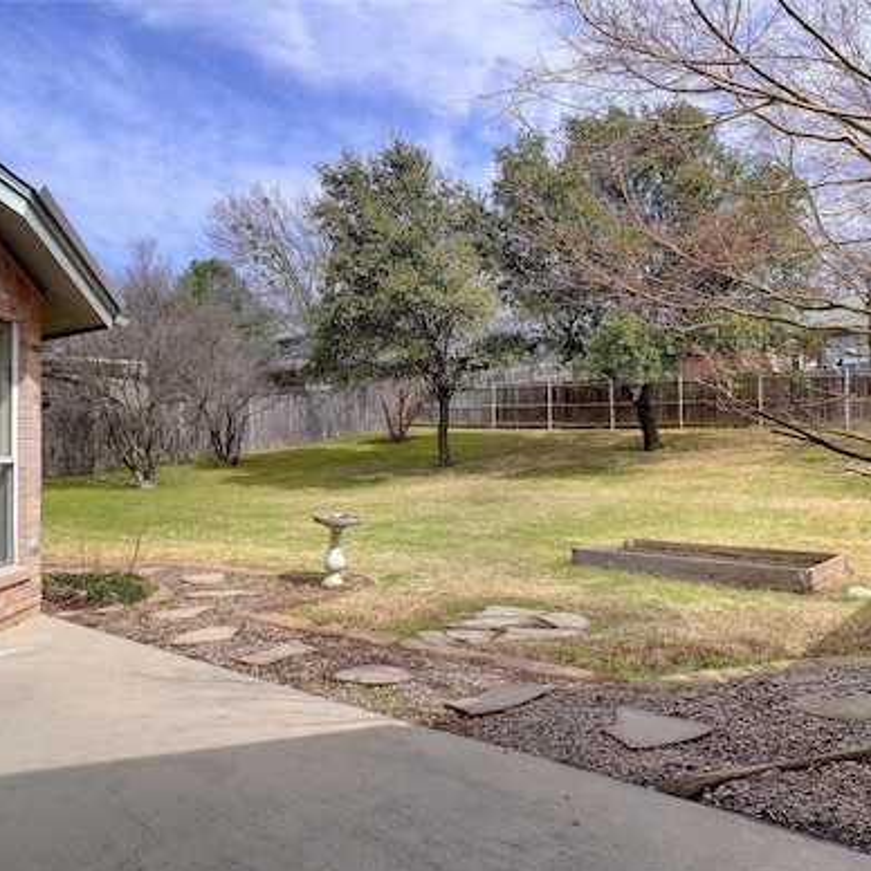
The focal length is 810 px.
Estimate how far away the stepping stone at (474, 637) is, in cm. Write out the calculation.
Edges: (446, 634), (496, 636)
Physical span ≈ 35.1 cm
Span in pixels = √((496 − 446)² + (636 − 634)²) = 50 px
Depth = focal length × physical span ÷ span in pixels = 810 × 35.1 ÷ 50 = 568.6 cm
